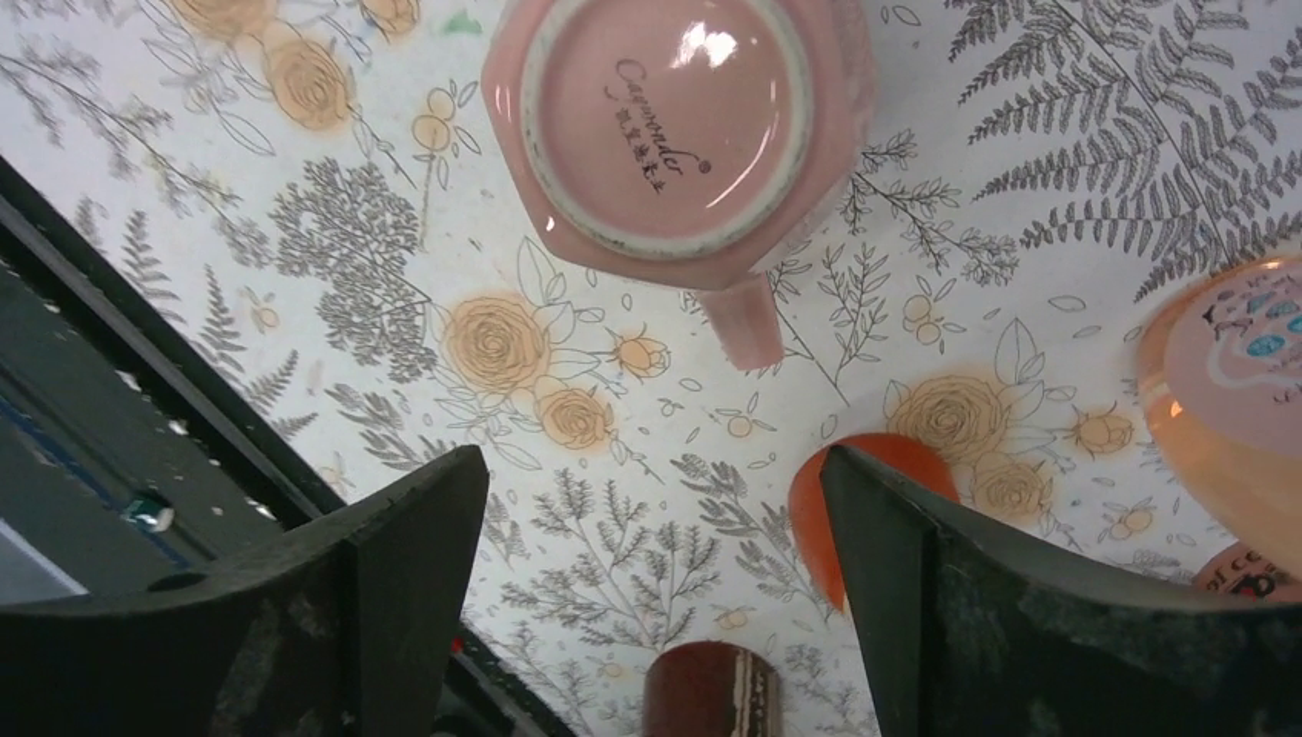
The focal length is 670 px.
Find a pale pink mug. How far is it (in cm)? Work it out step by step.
Pixel: (680, 108)
Edges: (516, 185), (845, 185)
Size in pixels = 845 − 516 = 329 px
Actual size ≈ 5.8 cm
Distance = focal length × actual size ÷ size in pixels = 670 × 5.8 ÷ 329 = 11.8 cm
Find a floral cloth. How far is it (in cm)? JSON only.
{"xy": [251, 137], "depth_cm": 22.8}
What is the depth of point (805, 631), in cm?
29.9
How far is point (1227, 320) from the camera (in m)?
0.196
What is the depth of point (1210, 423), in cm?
18.1
